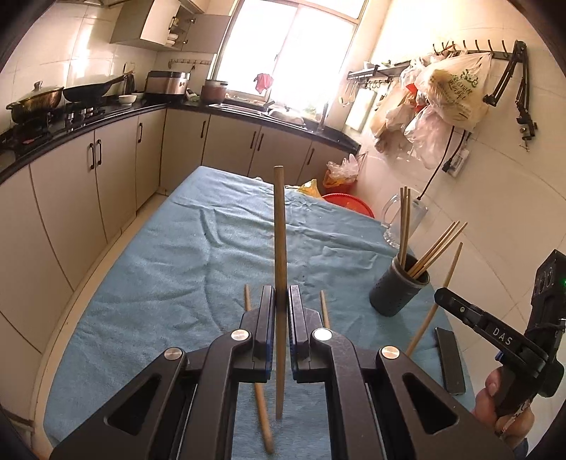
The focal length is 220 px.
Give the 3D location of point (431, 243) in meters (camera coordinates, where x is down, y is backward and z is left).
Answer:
(0.031, -0.654, -0.546)

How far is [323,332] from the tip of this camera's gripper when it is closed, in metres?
0.056

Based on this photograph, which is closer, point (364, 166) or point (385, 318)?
point (385, 318)

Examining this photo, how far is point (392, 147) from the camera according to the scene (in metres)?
1.007

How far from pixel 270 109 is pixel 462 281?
5.543ft

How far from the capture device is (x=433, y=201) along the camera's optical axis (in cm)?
67.3

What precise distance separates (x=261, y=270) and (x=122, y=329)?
0.779 ft

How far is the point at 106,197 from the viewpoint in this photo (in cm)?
88.7

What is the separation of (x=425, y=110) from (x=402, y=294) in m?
0.708

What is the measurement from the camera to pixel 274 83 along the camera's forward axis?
1656mm

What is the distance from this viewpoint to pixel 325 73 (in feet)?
5.189

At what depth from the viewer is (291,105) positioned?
1.770 meters

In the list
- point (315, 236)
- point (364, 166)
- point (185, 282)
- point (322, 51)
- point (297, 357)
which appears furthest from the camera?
point (322, 51)

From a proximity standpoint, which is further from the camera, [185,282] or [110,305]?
[185,282]

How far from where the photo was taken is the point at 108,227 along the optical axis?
3.196 ft

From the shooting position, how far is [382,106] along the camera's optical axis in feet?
3.361

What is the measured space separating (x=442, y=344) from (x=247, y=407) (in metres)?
0.394

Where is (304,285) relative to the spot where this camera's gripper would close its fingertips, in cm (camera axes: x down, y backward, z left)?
(5.1, -23.2, -3.9)

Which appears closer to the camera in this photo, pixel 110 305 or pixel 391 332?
pixel 110 305

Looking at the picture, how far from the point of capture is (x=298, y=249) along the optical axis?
0.438 metres

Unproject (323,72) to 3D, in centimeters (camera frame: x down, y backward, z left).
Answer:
(-151.5, -157.7, -39.7)

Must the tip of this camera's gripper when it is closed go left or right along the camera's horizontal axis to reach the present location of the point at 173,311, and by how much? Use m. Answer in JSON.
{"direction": "left", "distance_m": 0.139}

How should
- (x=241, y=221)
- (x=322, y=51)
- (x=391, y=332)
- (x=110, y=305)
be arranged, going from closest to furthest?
(x=110, y=305), (x=391, y=332), (x=241, y=221), (x=322, y=51)

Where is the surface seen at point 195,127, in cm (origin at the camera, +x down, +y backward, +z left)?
(-76.9, -132.8, 61.3)

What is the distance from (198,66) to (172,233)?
197.0cm

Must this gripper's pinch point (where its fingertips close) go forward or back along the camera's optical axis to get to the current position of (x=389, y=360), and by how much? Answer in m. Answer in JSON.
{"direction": "back", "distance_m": 0.074}

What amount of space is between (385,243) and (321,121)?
1542 mm
